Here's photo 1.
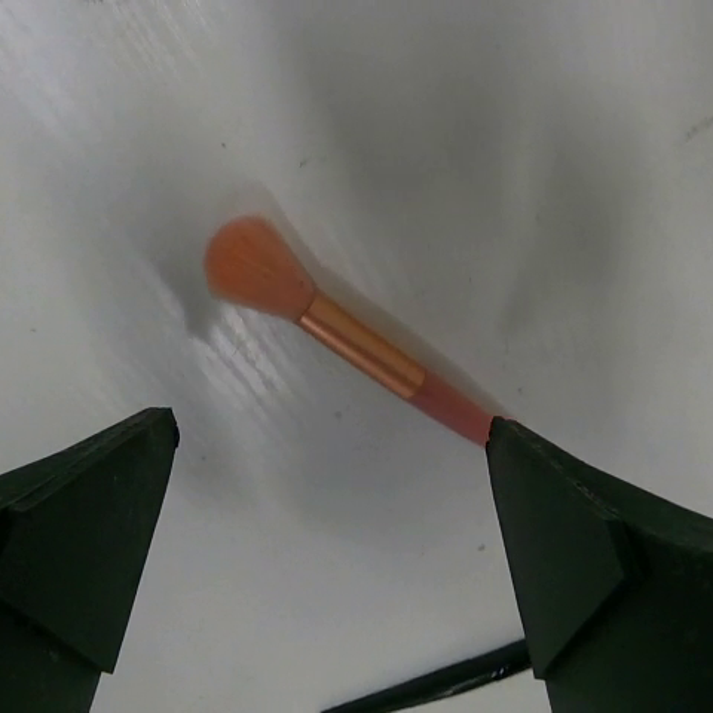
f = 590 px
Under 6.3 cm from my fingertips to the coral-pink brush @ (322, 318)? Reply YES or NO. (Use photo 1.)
YES
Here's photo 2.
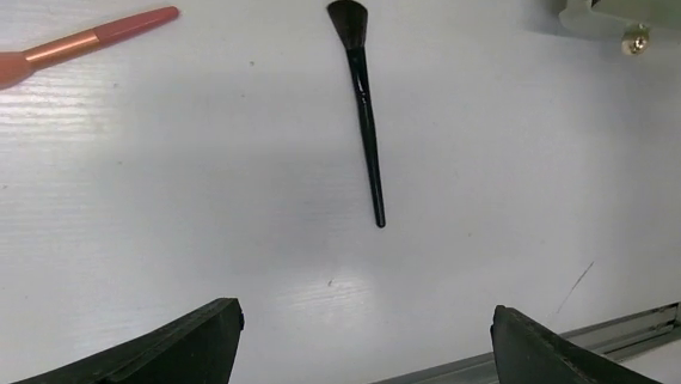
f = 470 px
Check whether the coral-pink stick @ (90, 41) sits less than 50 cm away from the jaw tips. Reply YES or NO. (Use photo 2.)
YES
